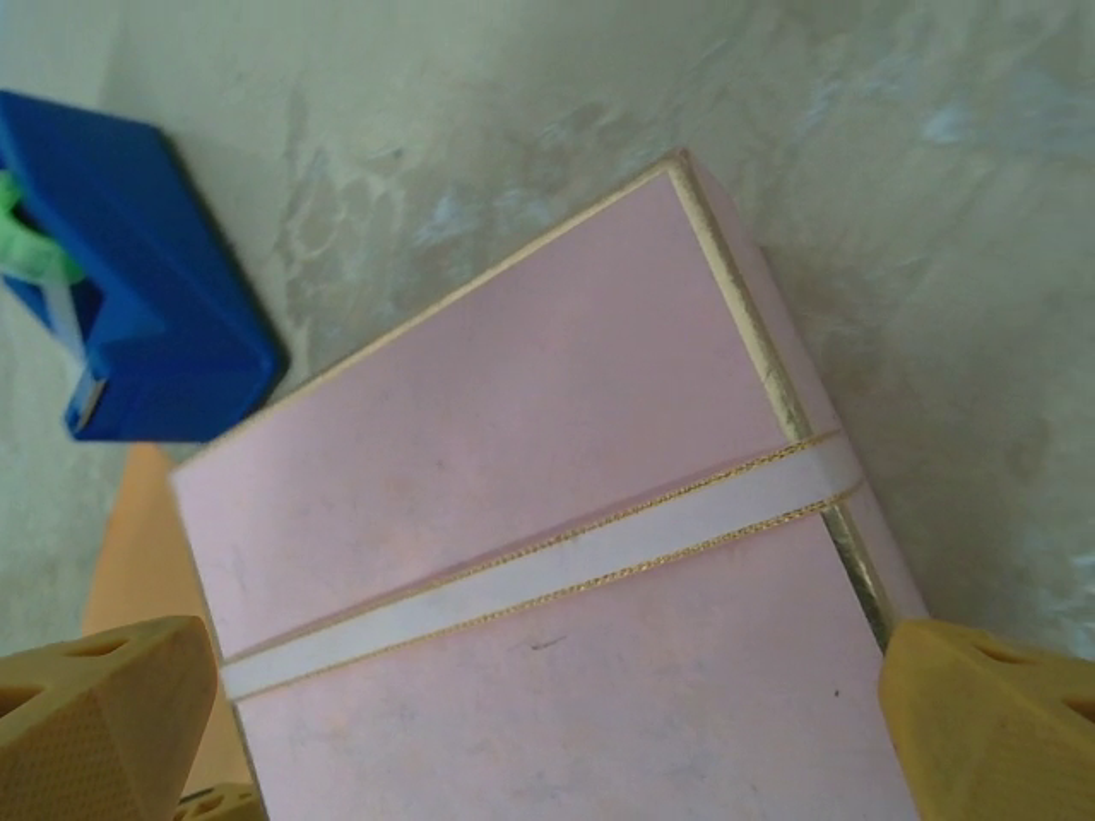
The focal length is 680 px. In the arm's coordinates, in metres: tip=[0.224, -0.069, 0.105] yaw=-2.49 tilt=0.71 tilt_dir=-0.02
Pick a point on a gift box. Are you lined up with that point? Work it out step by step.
Gift box: at (556, 560)
Going straight down, the gripper lands at: (634, 598)
Gap right in the image ~ -0.015 m
Gap up in the image ~ 0.005 m
Image right, in the arm's axes = (cos(yaw), sin(yaw)) = (cos(-2.49), sin(-2.49)) = (-0.795, -0.606)
Image up, in the arm's axes = (-sin(yaw), cos(yaw)) = (0.606, -0.795)
Move = gap right * image right + gap up * image up = -0.015 * (-0.795, -0.606) + 0.005 * (0.606, -0.795) = (0.015, 0.005) m
New position = tip + move = (0.224, -0.069) + (0.015, 0.005) = (0.239, -0.064) m
Length of the move = sqrt(0.015**2 + 0.005**2) = 0.016 m
Lined up (within 0.02 m)? 0.016 < 0.02, so yes
